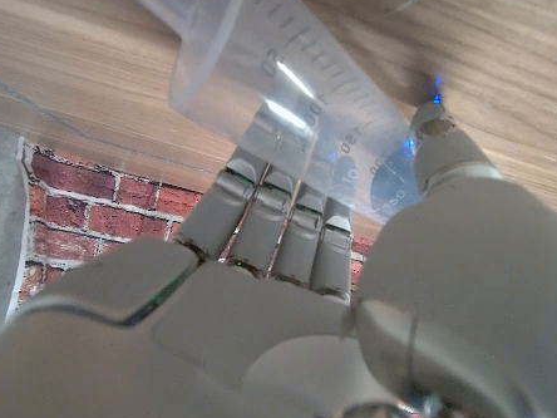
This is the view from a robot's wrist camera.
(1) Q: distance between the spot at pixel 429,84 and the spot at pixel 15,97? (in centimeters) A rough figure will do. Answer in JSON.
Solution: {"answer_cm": 40}
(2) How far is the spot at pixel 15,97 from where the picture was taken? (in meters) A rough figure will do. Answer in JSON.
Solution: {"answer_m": 0.32}
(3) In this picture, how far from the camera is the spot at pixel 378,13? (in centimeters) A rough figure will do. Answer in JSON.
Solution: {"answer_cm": 9}
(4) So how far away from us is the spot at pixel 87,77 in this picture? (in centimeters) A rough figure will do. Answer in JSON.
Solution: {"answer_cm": 22}
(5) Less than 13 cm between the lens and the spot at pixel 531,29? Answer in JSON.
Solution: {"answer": true}
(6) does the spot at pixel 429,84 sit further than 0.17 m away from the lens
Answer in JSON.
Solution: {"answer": false}
